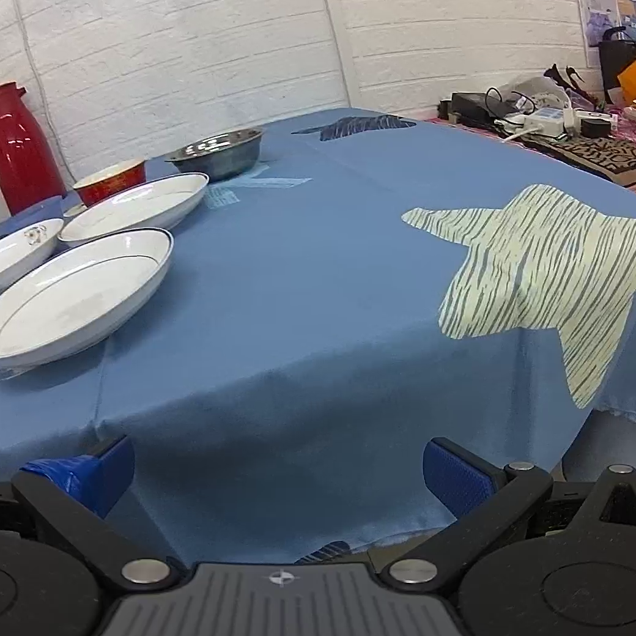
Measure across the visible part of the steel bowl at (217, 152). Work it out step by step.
True span ≈ 11.3 cm
Opposite edges: (177, 170), (260, 145)
Span in pixels = √((260 - 177)² + (170 - 145)²) = 87 px
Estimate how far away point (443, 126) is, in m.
0.594
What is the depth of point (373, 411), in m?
0.236
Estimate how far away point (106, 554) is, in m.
0.058
